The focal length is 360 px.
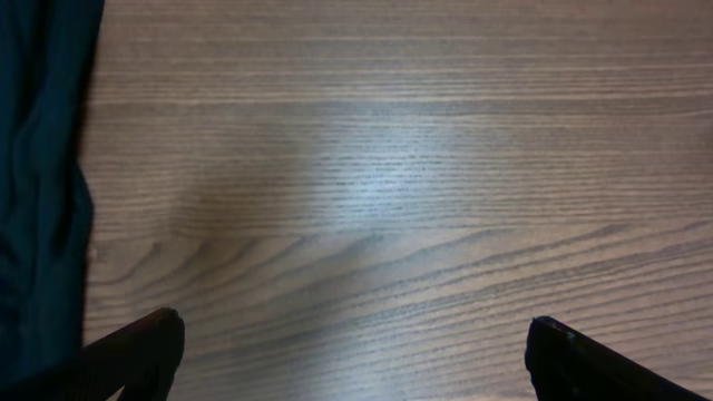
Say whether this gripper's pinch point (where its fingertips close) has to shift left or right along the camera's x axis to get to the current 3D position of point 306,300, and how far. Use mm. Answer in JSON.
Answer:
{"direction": "left", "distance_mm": 34}

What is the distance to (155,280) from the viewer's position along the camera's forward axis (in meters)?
0.23

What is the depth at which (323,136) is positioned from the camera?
0.811ft

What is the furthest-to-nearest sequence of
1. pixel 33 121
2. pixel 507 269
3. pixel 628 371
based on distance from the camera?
1. pixel 507 269
2. pixel 33 121
3. pixel 628 371

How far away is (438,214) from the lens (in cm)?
25.7

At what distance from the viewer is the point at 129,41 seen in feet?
0.76

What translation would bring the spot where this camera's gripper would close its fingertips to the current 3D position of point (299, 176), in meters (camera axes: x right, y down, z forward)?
(-0.039, -0.051, 0.150)

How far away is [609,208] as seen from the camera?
271 millimetres

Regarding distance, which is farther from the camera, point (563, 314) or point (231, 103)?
point (563, 314)

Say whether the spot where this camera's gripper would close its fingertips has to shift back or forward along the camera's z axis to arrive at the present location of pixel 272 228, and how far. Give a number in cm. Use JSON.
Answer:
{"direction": "forward", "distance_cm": 14.9}

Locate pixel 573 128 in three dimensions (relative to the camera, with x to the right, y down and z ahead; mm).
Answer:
(160, -55, 267)

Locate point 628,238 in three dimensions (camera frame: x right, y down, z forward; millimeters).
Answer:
(207, 28, 273)

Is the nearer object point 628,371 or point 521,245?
point 628,371

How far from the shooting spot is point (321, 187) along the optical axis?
0.25 m

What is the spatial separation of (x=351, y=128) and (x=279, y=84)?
0.187 ft

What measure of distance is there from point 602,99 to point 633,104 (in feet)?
0.09

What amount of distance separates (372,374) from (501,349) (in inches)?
3.79

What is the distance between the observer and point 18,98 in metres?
0.21

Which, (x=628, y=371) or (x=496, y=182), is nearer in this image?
(x=628, y=371)

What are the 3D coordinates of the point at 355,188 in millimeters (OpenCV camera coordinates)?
(-1, -9, 250)

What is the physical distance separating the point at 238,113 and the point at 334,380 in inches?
7.62

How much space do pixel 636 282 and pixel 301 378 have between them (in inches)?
10.26

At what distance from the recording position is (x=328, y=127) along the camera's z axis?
247 mm

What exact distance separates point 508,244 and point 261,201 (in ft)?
0.58

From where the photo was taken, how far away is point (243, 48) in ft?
0.79

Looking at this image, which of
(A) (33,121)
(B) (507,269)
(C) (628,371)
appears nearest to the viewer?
(C) (628,371)

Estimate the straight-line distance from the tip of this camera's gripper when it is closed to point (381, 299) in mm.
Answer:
162
